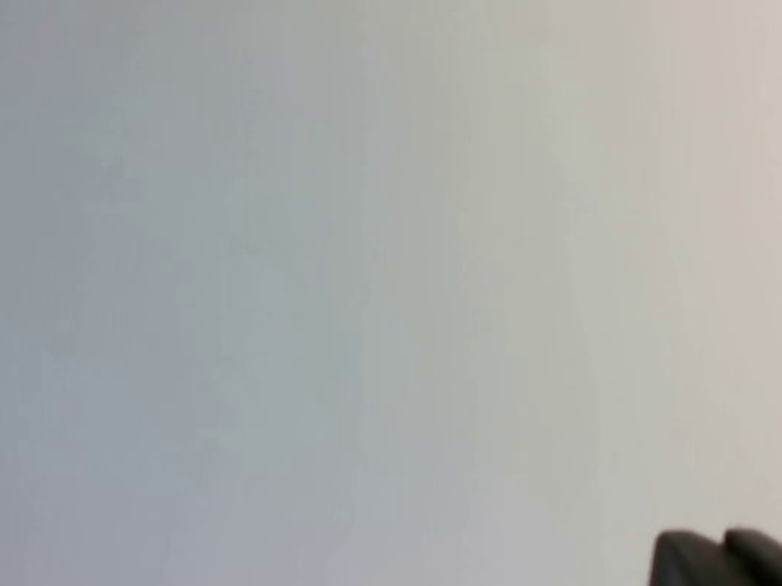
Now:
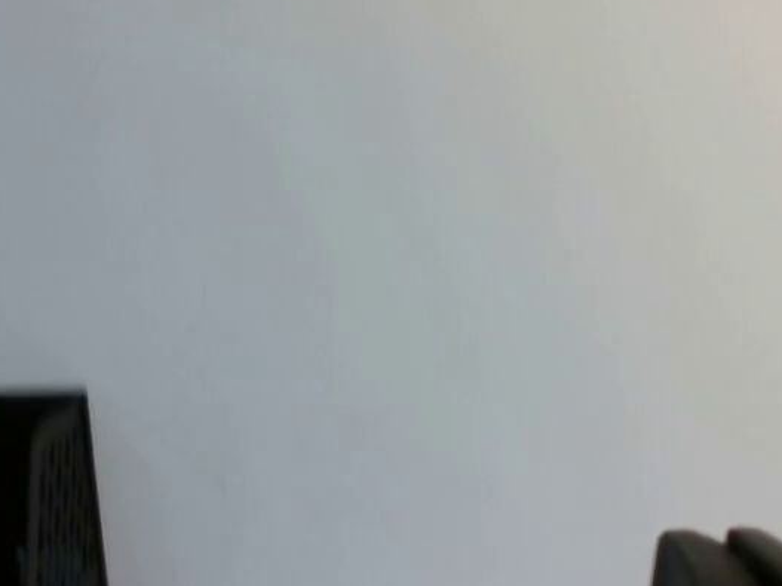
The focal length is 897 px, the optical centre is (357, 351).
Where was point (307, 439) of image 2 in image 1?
out of view
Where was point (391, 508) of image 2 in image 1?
out of view
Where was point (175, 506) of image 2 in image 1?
out of view
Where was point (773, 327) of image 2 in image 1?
out of view
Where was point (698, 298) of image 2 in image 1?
hidden
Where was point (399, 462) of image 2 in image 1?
out of view
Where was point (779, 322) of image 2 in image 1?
out of view
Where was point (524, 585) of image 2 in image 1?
out of view
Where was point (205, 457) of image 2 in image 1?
out of view
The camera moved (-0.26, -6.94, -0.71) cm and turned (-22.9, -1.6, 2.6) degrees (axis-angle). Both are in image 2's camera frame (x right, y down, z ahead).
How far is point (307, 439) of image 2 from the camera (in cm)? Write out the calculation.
Same point in image 1: out of view, so can't triangulate
Estimated depth ≈ 58.9 cm
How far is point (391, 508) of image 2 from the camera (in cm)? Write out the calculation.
Same point in image 1: out of view, so can't triangulate
Estimated depth ≈ 59.7 cm
